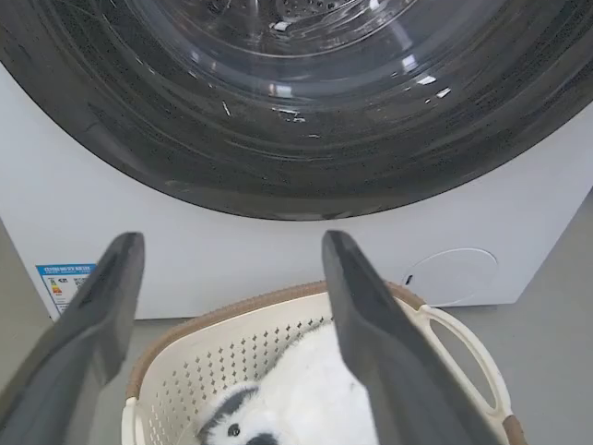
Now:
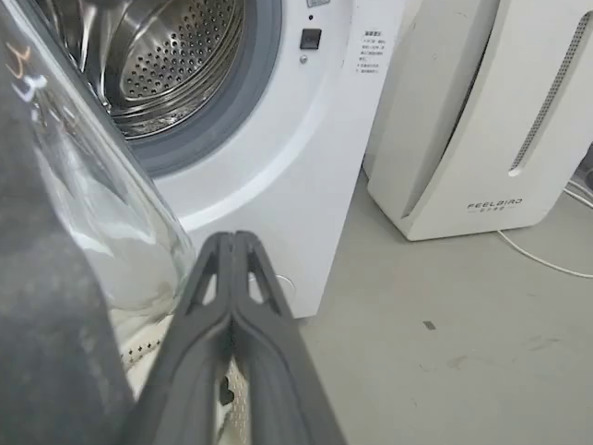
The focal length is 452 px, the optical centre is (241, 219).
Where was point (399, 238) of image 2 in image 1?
out of view
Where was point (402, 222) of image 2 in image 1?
out of view
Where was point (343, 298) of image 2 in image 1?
[546, 284]
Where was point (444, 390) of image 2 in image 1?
out of view
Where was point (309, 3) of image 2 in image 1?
out of view
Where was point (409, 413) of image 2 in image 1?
out of view
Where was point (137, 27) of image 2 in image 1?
out of view
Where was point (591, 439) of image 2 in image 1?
out of view
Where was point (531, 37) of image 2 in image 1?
out of view
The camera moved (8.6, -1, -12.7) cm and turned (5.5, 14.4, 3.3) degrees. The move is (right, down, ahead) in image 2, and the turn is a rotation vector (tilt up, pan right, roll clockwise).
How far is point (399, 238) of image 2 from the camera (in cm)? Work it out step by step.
In image 1: out of view, so can't triangulate
Depth ≈ 102.0 cm
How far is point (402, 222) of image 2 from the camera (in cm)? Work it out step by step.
In image 1: out of view, so can't triangulate
Depth ≈ 100.8 cm
